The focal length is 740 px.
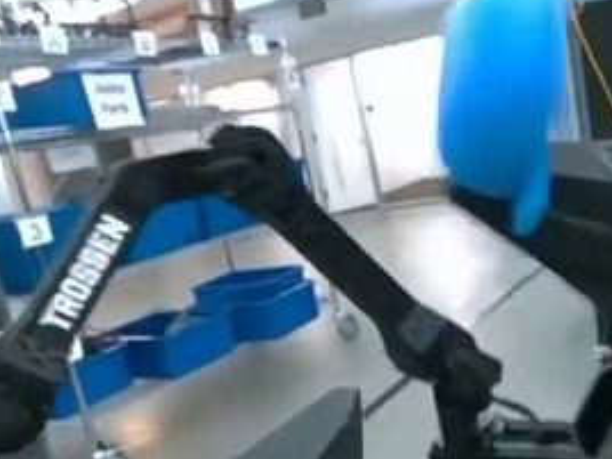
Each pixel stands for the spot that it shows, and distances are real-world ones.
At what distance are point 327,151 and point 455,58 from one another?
18.030 ft

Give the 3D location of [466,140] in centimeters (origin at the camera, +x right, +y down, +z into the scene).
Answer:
(3.6, -2.0, 16.3)

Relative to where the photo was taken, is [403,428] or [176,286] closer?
[403,428]

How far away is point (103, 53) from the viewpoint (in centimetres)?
318.1

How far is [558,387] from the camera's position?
2.722 metres

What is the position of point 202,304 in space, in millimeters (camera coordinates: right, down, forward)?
(-495, 376, 3755)

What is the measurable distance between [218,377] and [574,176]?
13.260 ft

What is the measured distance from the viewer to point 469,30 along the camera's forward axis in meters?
0.157

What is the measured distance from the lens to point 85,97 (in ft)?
9.595

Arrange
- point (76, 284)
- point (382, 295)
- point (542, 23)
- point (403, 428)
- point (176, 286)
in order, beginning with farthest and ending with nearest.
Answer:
point (176, 286) > point (403, 428) > point (382, 295) > point (76, 284) > point (542, 23)

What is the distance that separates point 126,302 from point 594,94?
3112mm

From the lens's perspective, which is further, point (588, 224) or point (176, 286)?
point (176, 286)

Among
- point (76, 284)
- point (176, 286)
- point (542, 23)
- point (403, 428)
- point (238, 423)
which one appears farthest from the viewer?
point (176, 286)

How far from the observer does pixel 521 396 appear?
107.64 inches

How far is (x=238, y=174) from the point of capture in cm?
63.6

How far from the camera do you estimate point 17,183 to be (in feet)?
10.011

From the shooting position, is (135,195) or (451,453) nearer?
(135,195)

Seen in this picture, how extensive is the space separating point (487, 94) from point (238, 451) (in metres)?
3.065

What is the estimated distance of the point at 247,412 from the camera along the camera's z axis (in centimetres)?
349.3

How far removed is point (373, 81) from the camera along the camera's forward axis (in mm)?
5573

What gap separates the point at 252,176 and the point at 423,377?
0.834ft

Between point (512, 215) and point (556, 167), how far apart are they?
0.051 ft

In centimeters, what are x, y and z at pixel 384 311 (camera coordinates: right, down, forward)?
(7.6, 7.9, 70.2)
